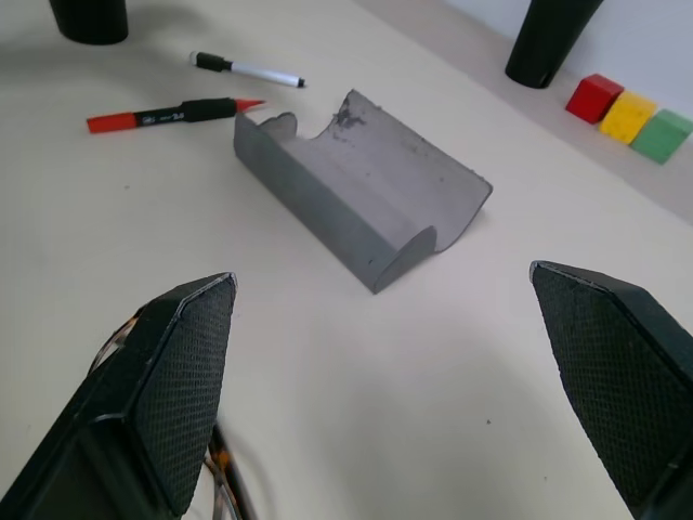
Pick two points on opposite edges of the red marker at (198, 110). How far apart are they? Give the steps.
Physical size ≈ 13.5 cm
Endpoints: (87, 123), (262, 103)
Apparent size = √((262 − 87)² + (123 − 103)²) = 176 px
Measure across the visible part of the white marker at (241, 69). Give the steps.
Physical size ≈ 11.1 cm
Endpoints: (189, 57), (305, 85)
Apparent size = √((305 − 189)² + (85 − 57)²) = 119 px
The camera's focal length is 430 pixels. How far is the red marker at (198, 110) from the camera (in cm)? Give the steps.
Depth = focal length × physical size / apparent size = 430 × 13.5 / 176 = 33.0 cm
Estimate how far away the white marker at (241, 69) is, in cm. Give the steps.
Depth = focal length × physical size / apparent size = 430 × 11.1 / 119 = 40.1 cm
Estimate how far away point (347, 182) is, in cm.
31.8
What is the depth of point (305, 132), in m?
0.355
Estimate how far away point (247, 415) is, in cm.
19.0
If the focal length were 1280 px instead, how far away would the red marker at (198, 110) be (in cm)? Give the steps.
Depth = focal length × physical size / apparent size = 1280 × 13.5 / 176 = 98.2 cm
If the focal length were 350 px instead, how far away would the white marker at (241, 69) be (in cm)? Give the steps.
Depth = focal length × physical size / apparent size = 350 × 11.1 / 119 = 32.6 cm
